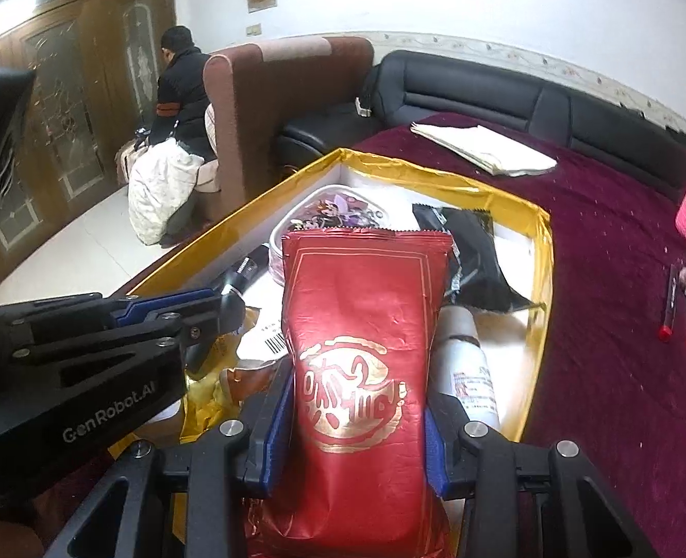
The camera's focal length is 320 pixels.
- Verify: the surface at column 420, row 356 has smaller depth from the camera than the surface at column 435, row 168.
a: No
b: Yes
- b
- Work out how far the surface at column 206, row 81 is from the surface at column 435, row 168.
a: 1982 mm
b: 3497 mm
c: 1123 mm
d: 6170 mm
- c
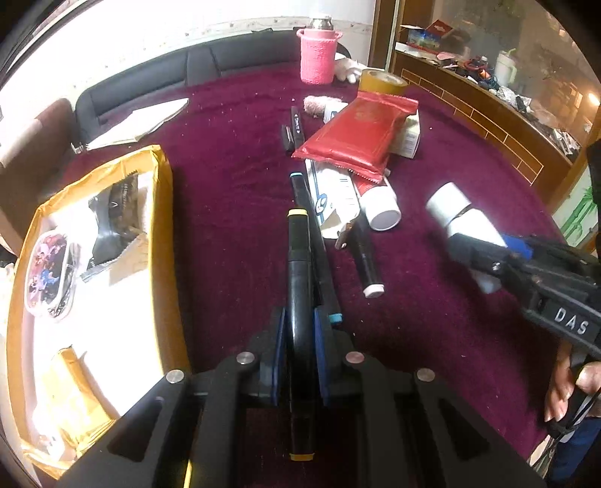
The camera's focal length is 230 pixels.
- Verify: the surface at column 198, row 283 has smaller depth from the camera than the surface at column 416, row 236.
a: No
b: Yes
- b
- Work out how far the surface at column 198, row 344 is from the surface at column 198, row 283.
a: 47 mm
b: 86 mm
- a
